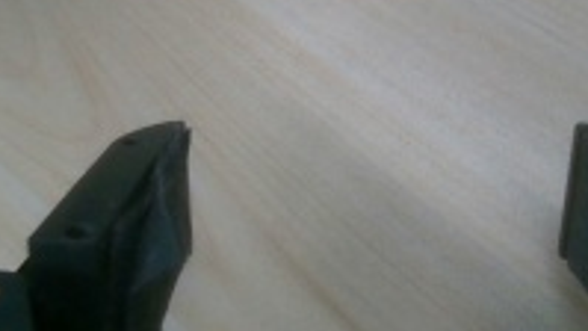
What's the z-distance of the surface at 539,196 from the camera? Use inches.
About 4.8 inches.
Say the depth of the surface at 107,63. Use inches.
About 6.4 inches.
Find the distance between the surface at 385,122 and the surface at 107,63. Use inches.
About 2.9 inches.
In this picture, how far from the camera is the surface at 385,122? Use inches.
About 5.3 inches.
What distance is there between the surface at 480,22 and the surface at 98,81? Use inches.
About 3.7 inches.
